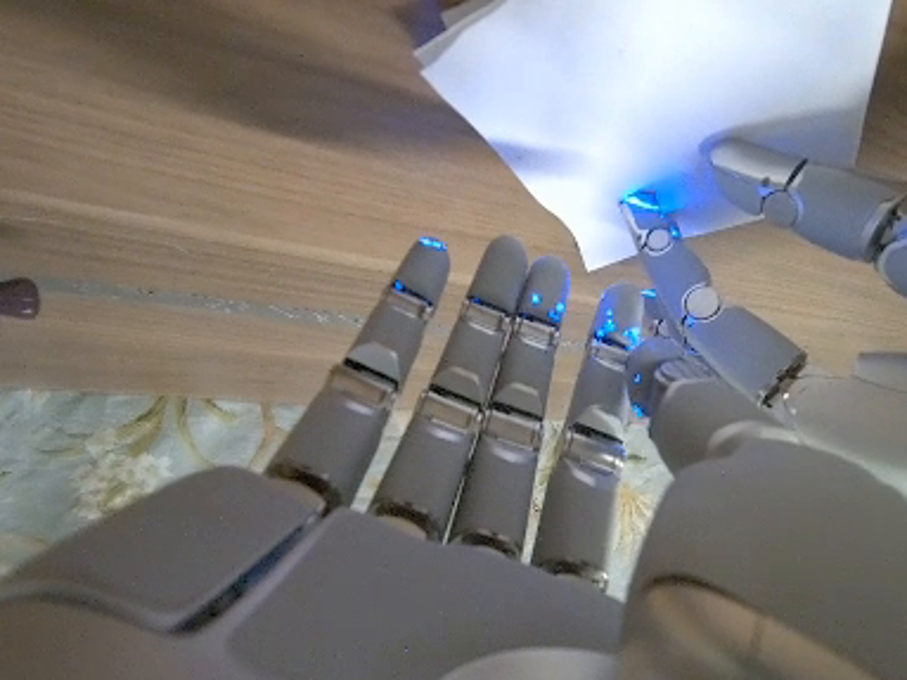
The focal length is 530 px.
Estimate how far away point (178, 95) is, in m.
0.155
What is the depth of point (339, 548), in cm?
6.8
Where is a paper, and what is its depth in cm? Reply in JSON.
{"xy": [605, 72], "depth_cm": 15.0}
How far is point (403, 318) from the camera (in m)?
0.122
